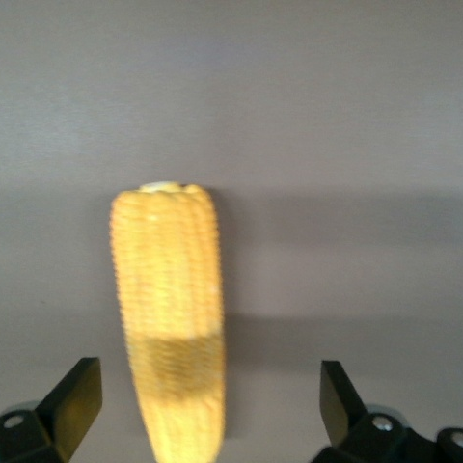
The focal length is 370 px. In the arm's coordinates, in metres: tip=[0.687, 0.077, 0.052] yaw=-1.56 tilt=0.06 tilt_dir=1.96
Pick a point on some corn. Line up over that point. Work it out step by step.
Corn: at (162, 222)
Spot straight below the gripper: (219, 344)
Gap right in the image ≈ -0.022 m
Gap up in the image ≈ 0.064 m
Image right, in the arm's axes = (cos(yaw), sin(yaw)) = (cos(-1.56), sin(-1.56)) = (0.011, -1.000)
Image up, in the arm's axes = (-sin(yaw), cos(yaw)) = (1.000, 0.011)
Move = gap right × image right + gap up × image up = -0.022 × (0.011, -1.000) + 0.064 × (1.000, 0.011) = (0.064, 0.023) m
Target = tip + move = (0.687, 0.077) + (0.064, 0.023) = (0.751, 0.100) m
Distance to move = √(0.064² + 0.023²) = 0.068 m
Already lined up (within 0.02 m)? 0.068 ≥ 0.02, so no
